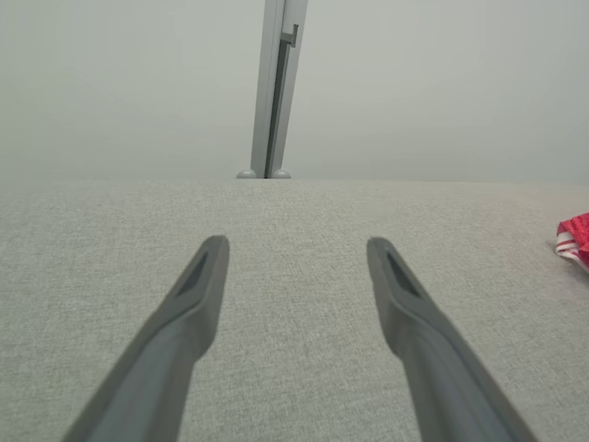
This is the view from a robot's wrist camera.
Check whether point (501,23) lies at a greater depth than point (118,51). Format: JSON
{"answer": true}
Check whether point (139,65) lies at a greater depth than point (253,147). Format: JSON
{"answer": false}
Check whether point (480,141) lies at a greater depth than point (90,316). Format: JSON
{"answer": true}
Give an estimate of the distance between point (139,65) and point (501,23). Report lengths in meters. Format: JSON
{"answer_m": 0.652}
Quick one: depth of point (461,145) (meters)? Format: JSON
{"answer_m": 0.790}
I need the actual distance from point (480,141) to point (461,145), not the on-screen one. Report lengths in meters. Format: JSON
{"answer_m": 0.047}
